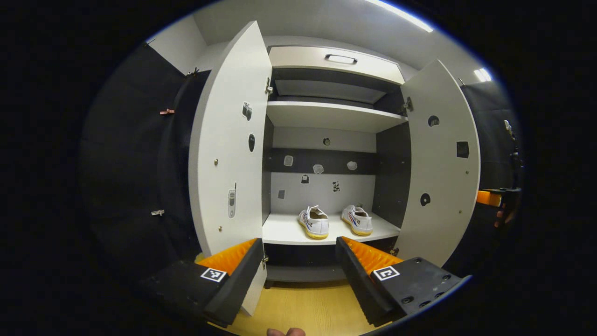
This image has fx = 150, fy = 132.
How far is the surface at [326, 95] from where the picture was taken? 24.3 in
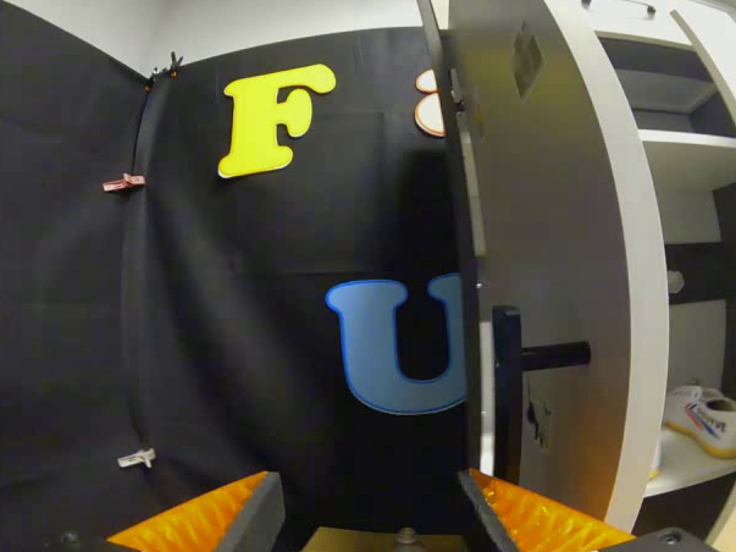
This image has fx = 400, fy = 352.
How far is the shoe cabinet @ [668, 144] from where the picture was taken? 13.7 in
